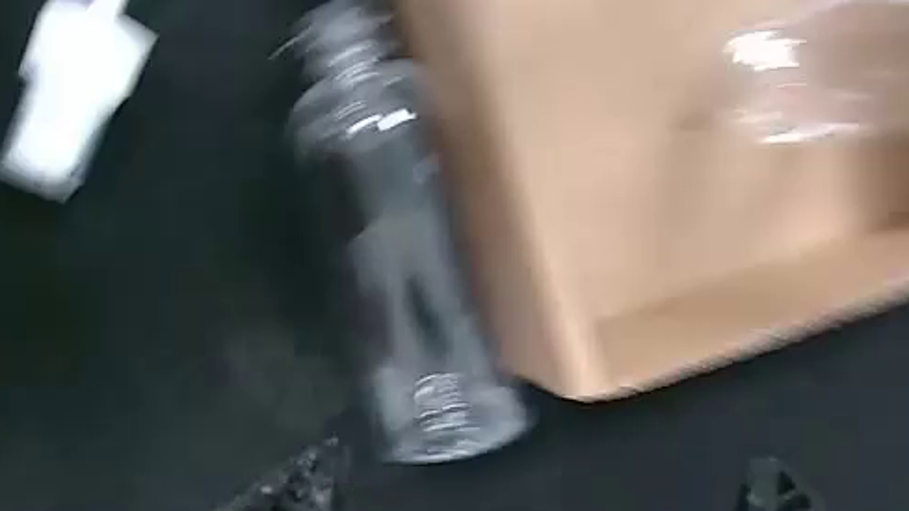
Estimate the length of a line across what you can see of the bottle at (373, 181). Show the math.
Actual size ≈ 11.8 cm
Edge pixels: (318, 10), (462, 457)
Apparent size = sqrt((462 - 318)^2 + (457 - 10)^2) = 470 px
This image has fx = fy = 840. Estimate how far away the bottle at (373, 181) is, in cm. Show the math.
Depth = focal length * actual size / apparent size = 840 * 11.8 / 470 = 21.1 cm
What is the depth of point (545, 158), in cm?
23.2
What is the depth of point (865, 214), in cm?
25.7
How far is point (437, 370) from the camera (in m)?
0.203
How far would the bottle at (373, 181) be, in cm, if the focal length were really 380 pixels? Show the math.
Depth = focal length * actual size / apparent size = 380 * 11.8 / 470 = 9.5 cm
